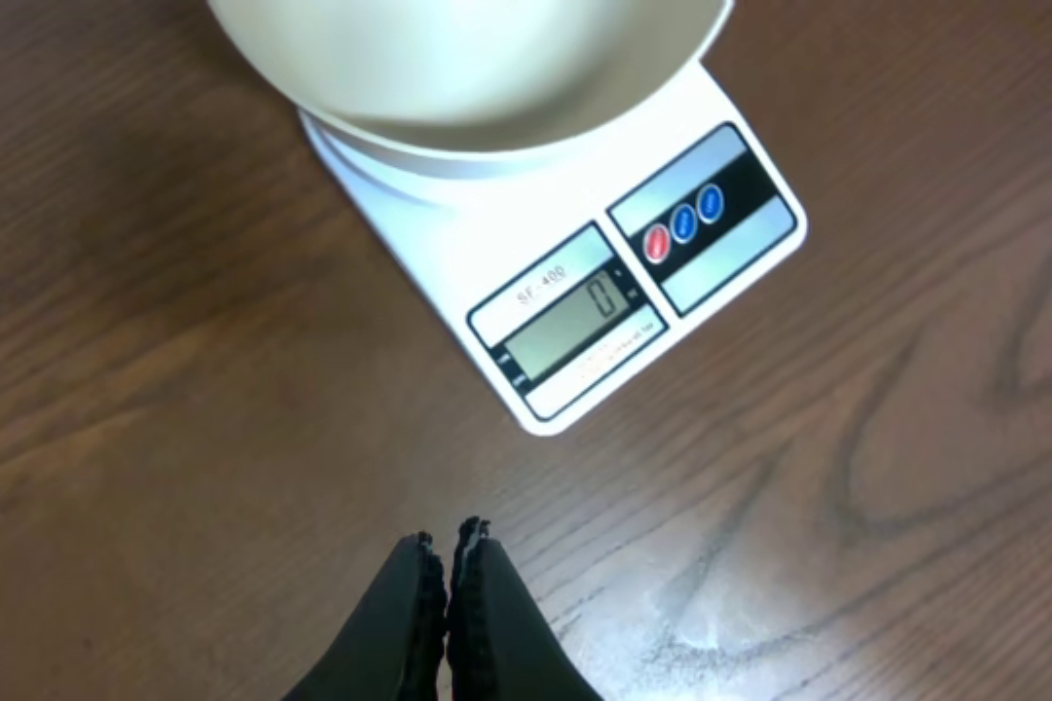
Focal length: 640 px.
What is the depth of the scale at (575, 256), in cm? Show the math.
Physical span ~ 15.2 cm
Edge pixels: (418, 284), (704, 69)
Apparent span = sqrt((704 - 418)**2 + (284 - 69)**2) = 358 px
Distance = focal length * physical span / apparent span = 640 * 15.2 / 358 = 27.2 cm
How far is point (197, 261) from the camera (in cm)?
27.3
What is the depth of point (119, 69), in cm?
28.0
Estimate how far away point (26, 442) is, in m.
0.264
